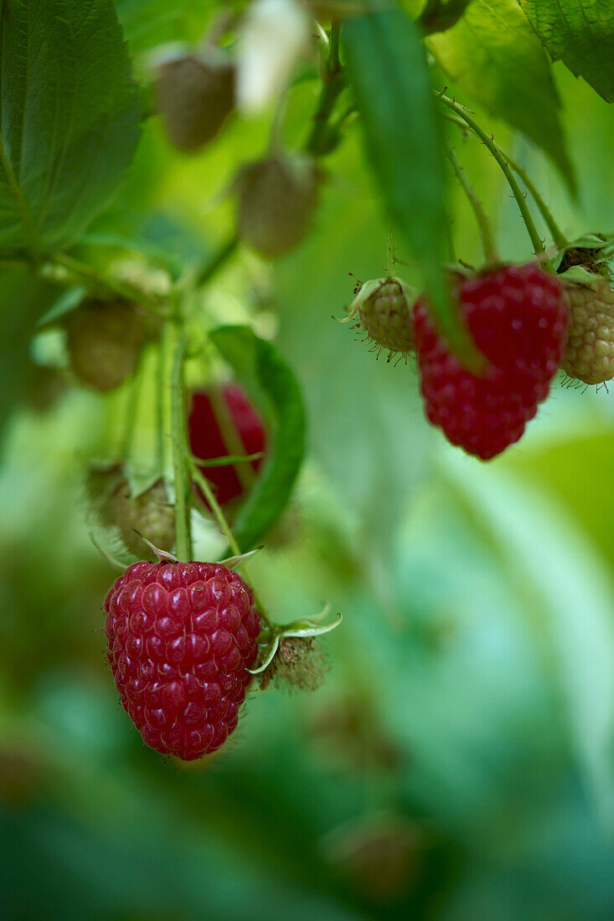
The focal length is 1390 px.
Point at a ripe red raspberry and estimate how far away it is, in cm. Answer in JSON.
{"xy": [182, 652], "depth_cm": 17.1}
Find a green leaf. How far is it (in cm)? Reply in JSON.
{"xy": [405, 145], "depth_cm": 13.2}
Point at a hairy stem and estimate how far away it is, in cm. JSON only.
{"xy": [180, 443], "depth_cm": 18.1}
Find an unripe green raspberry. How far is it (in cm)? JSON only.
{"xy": [276, 203], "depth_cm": 21.0}
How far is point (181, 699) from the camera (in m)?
0.169
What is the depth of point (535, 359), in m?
0.162
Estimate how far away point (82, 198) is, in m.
0.193
